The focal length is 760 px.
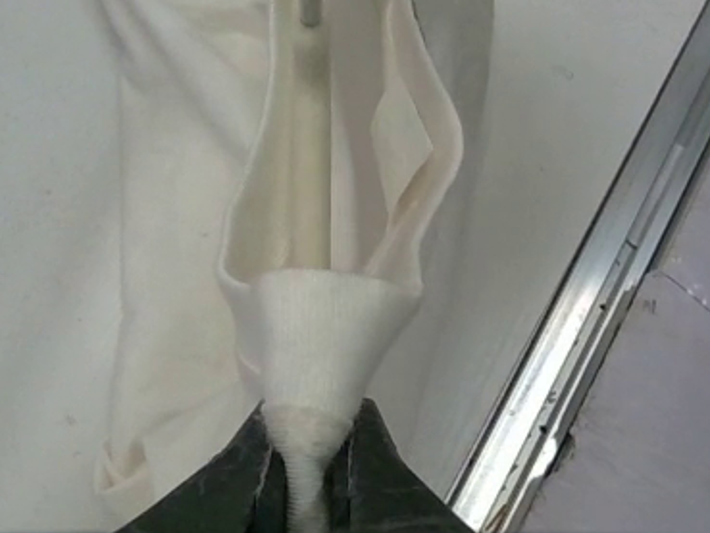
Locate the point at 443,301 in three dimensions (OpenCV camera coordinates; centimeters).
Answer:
(5.2, 2.1, 44.2)

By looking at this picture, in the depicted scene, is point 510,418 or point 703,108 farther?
point 703,108

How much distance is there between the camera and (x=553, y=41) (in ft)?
1.622

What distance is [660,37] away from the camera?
0.497 m

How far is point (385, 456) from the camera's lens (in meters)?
0.106

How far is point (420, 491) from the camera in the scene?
3.66 inches

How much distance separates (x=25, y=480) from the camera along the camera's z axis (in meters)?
0.407

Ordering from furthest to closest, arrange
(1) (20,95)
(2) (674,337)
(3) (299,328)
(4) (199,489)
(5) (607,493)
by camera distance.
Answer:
(1) (20,95) → (2) (674,337) → (5) (607,493) → (3) (299,328) → (4) (199,489)

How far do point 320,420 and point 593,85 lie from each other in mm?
425

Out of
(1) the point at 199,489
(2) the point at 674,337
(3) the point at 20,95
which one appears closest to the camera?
(1) the point at 199,489

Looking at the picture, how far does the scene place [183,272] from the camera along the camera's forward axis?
0.440 metres

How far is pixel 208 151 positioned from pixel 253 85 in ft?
0.154

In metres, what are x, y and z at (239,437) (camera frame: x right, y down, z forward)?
(-0.018, 0.027, 0.116)

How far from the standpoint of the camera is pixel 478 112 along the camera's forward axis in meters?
0.456

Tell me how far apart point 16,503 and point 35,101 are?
0.798 feet

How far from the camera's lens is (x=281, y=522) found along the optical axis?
0.093 m

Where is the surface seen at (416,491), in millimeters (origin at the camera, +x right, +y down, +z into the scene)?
(8, 28, 93)

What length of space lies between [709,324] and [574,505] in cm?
13.4

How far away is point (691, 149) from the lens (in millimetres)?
478

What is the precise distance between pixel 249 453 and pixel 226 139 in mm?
367

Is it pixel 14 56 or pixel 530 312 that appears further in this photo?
pixel 14 56

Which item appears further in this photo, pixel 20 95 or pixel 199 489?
pixel 20 95

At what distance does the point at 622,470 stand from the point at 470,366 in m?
0.102
